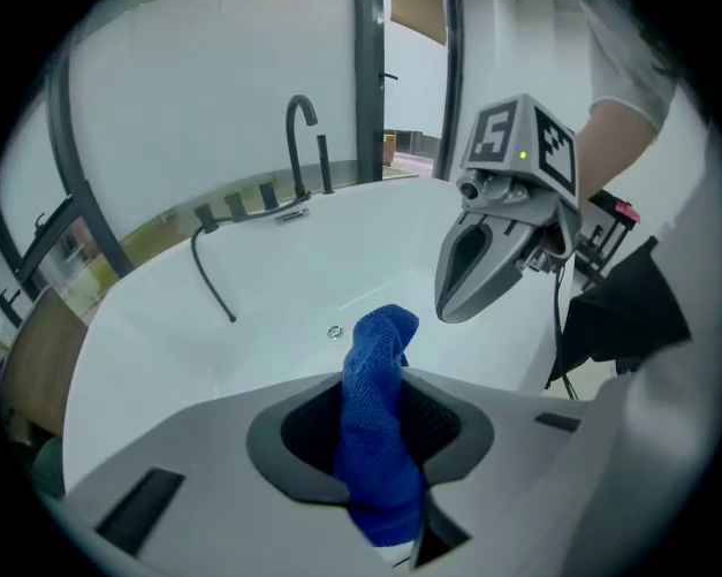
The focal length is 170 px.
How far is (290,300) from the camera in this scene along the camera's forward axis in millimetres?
604

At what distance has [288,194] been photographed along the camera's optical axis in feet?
2.809

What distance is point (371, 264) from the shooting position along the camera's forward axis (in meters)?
0.734

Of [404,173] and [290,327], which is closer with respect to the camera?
[290,327]

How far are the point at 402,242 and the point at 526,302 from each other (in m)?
0.570

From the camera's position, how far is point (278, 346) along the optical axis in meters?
0.609

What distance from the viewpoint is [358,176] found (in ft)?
3.316

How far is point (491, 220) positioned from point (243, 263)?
56.9 centimetres

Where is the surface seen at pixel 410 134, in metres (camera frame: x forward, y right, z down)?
(1.020, 0.365, -1.164)

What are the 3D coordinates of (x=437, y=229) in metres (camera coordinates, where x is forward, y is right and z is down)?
(0.747, 0.354, -0.275)

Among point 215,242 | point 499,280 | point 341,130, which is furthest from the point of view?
point 341,130

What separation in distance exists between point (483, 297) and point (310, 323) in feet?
2.147

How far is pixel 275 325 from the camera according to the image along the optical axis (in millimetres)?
613

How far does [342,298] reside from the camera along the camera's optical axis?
0.733 m

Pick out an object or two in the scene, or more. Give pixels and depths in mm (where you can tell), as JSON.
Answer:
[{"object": "bathtub", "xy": [260, 294], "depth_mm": 531}, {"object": "black hose", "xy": [205, 278], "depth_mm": 398}, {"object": "black faucet", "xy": [290, 123]}, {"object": "blue cloth", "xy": [381, 409], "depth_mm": 71}]

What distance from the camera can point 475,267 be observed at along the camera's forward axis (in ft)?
0.385

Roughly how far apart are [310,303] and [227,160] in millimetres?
796
